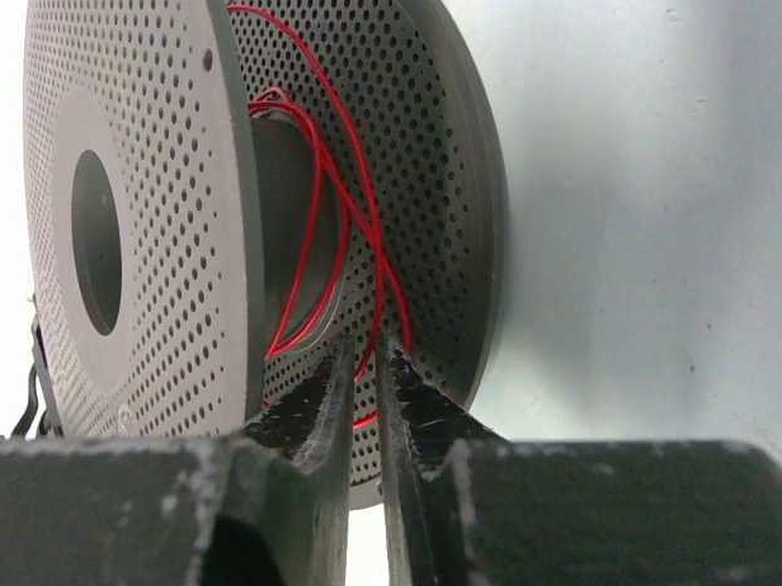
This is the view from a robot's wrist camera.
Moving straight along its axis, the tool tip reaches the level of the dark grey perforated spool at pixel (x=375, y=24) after 2.7 in.
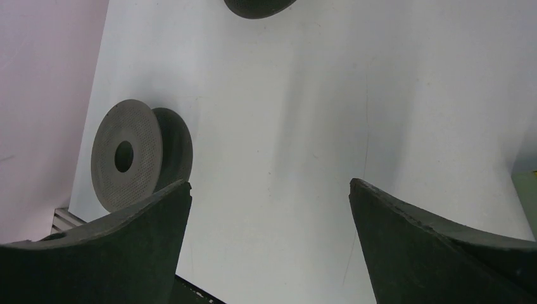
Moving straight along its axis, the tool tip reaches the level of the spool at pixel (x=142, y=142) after 8.3 in.
